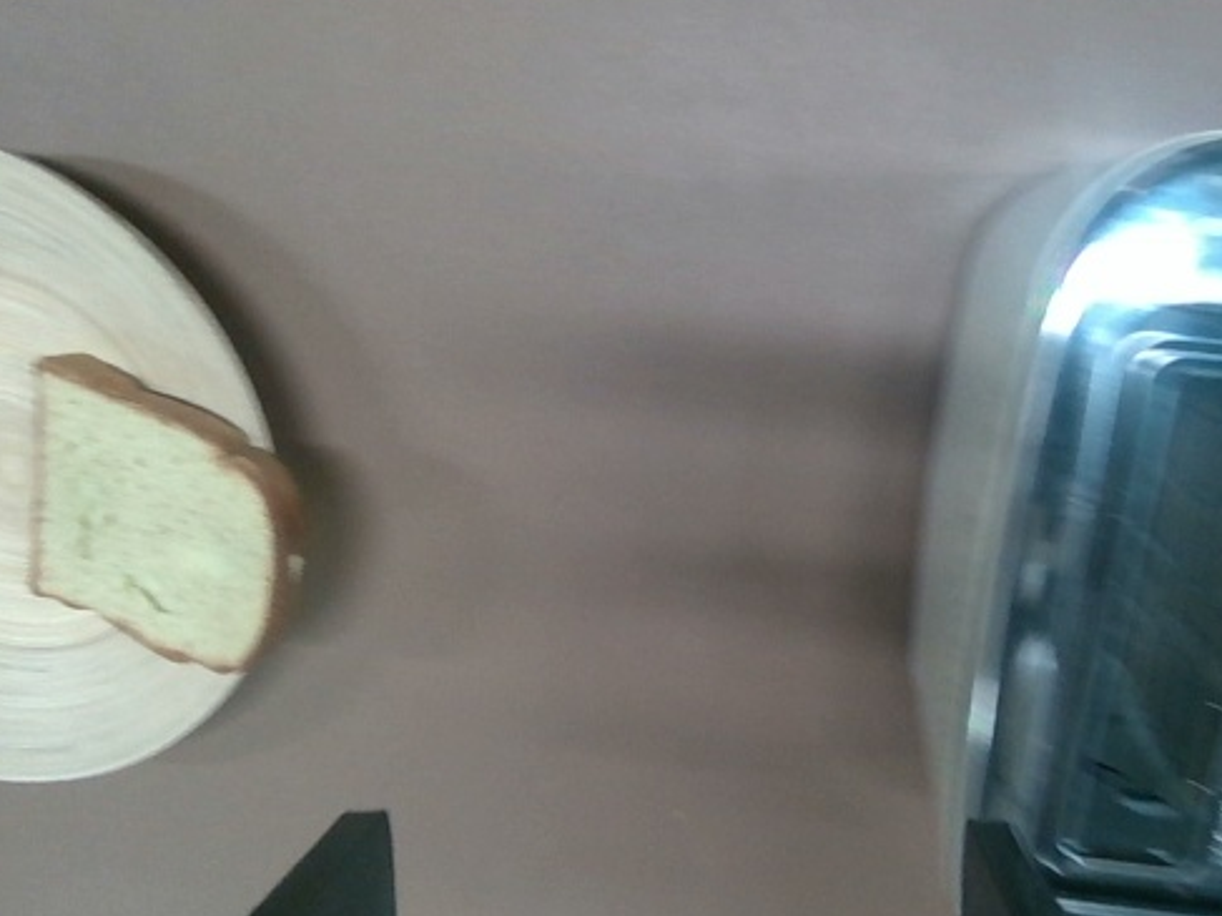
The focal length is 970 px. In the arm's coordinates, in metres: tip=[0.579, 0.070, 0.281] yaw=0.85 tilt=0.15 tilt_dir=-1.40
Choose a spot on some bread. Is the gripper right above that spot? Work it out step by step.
Bread: at (169, 520)
Spot straight below the gripper: (780, 478)
Error right in the image ≈ -0.263 m
Error up in the image ≈ -0.013 m
Image right, in the arm's axes = (cos(yaw), sin(yaw)) = (cos(0.85), sin(0.85)) = (0.660, 0.751)
Image up, in the arm's axes = (-sin(yaw), cos(yaw)) = (-0.751, 0.660)
Move = error right · image right + error up · image up = -0.263 · (0.660, 0.751) + (-0.013) · (-0.751, 0.660) = (-0.164, -0.206) m
Target = tip + move = (0.579, 0.070) + (-0.164, -0.206) = (0.415, -0.136) m
Length of the move = √((-0.164)² + (-0.206)²) = 0.263 m
Lined up (within 0.02 m)? 0.263 ≥ 0.02, so no
